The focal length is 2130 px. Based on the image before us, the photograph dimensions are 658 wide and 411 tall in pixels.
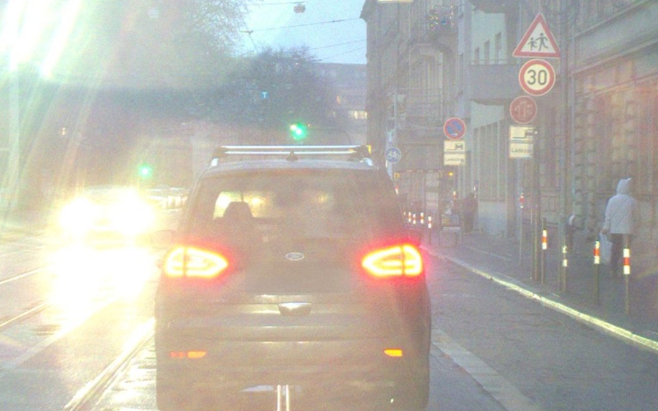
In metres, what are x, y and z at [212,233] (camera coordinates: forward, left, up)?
(13.24, 0.72, -0.17)

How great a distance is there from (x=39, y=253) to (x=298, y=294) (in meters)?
1.61

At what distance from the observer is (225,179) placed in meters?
13.2

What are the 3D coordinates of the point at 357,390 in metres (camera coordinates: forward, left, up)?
(13.26, -0.18, -1.14)

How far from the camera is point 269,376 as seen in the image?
1306 cm

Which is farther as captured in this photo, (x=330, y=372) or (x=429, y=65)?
(x=429, y=65)

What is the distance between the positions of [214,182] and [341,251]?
895 millimetres

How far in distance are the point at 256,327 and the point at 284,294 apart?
26 centimetres

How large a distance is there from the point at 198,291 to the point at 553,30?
22.6m

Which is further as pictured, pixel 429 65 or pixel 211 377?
pixel 429 65

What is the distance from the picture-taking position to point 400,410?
1309 cm

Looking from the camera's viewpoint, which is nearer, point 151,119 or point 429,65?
point 151,119

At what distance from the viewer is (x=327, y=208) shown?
43.1ft

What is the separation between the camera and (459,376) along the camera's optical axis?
1312 cm

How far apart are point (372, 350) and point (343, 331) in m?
0.21

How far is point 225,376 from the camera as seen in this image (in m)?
13.1

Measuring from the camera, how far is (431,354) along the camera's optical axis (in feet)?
43.3

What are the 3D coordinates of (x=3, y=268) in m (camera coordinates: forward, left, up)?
(13.02, 1.99, -0.38)

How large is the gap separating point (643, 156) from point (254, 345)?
1182 inches

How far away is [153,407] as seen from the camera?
13.2 meters

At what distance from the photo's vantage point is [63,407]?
1473cm
